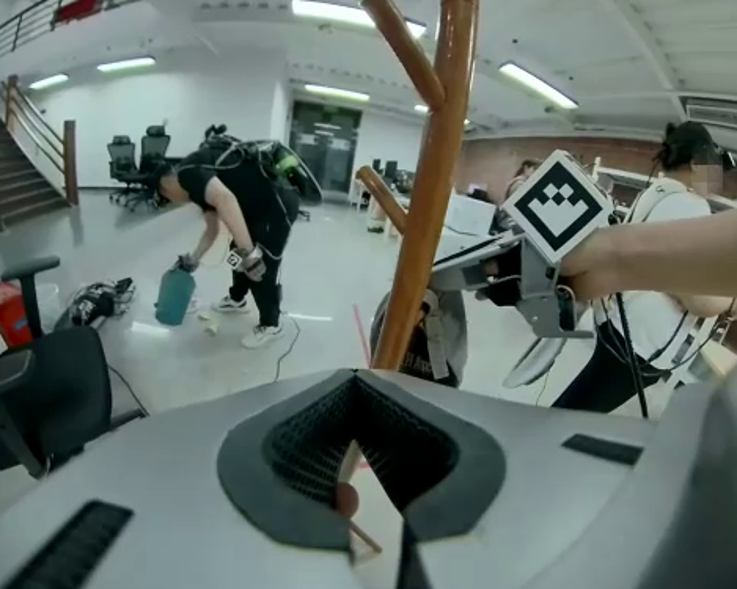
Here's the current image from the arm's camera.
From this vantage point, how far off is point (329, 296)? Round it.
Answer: roughly 2.05 m
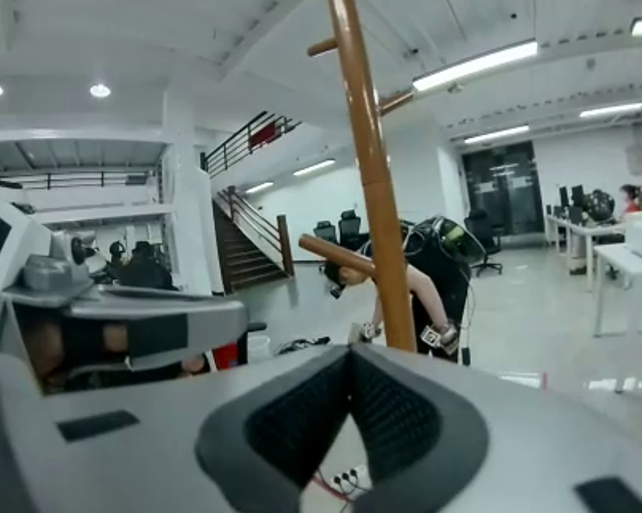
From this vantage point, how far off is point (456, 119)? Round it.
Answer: roughly 3.42 m
